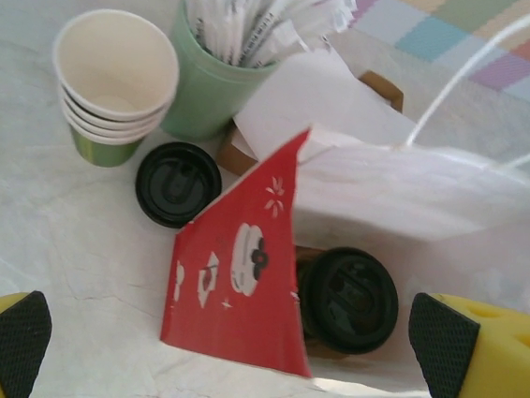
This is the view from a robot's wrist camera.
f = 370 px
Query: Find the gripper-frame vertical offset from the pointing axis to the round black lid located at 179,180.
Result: down by 10.8 cm
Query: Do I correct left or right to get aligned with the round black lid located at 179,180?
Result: left
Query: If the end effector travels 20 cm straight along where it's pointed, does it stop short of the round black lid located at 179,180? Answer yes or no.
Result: yes
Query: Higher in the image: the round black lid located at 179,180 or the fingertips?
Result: the round black lid located at 179,180
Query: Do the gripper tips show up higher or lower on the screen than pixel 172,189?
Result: lower
